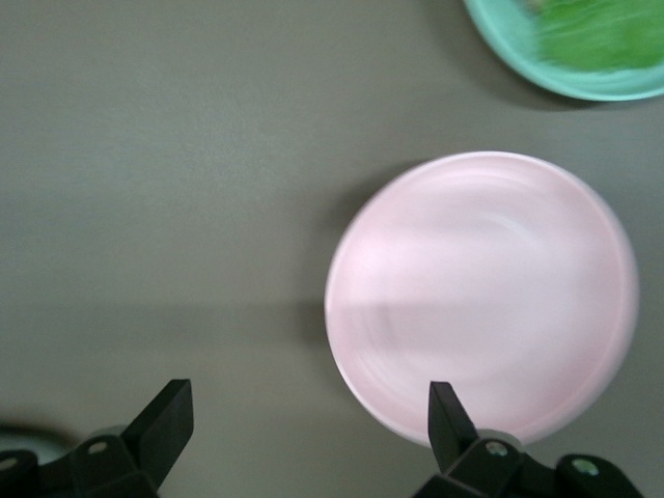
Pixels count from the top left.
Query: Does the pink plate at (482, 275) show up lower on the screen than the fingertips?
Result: no
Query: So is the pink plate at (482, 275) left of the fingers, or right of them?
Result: right
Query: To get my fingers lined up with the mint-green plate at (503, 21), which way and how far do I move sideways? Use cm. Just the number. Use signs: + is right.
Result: +10.9
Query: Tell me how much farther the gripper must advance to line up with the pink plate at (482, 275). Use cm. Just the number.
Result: 11.4
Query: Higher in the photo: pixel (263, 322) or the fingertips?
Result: pixel (263, 322)
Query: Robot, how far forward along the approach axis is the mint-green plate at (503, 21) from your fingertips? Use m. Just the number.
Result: 0.088
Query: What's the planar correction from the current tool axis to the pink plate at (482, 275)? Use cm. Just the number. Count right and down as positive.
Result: [+11.1, -3.7]
